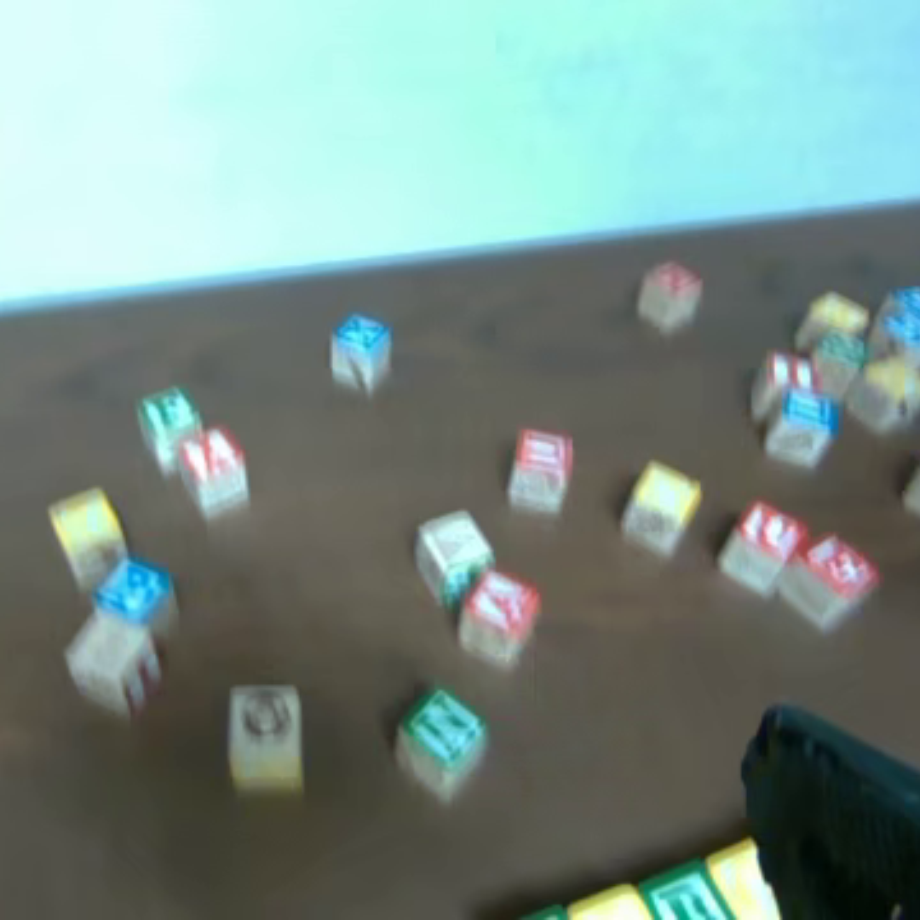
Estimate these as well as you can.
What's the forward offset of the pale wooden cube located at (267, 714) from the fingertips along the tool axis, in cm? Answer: 20.9 centimetres
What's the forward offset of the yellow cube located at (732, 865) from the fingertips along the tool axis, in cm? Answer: 15.2 centimetres
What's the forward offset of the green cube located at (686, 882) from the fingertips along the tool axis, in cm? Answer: 14.6 centimetres
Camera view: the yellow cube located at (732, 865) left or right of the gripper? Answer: Right
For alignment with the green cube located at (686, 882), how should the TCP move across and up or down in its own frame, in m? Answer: 0.136 metres to the right / 0.217 metres down
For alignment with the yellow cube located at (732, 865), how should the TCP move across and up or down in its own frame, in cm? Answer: 15.7 centimetres to the right / 21.5 centimetres down
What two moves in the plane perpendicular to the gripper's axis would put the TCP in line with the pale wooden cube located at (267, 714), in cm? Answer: 3.1 centimetres to the left / 18.9 centimetres down
